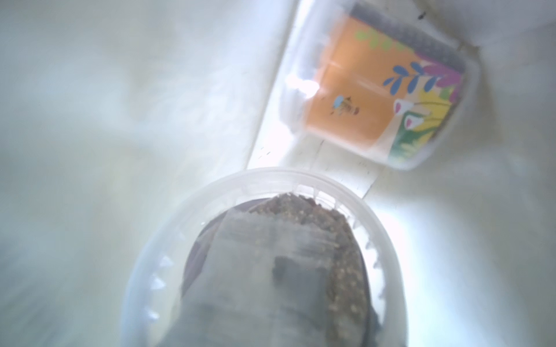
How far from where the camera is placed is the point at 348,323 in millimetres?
59

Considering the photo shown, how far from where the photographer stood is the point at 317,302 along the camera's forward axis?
0.155ft

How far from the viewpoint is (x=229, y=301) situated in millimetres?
46

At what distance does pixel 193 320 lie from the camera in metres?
0.057

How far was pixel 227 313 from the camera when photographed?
45 mm

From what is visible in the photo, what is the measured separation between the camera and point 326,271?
5.2 centimetres

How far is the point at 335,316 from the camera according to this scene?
58 millimetres
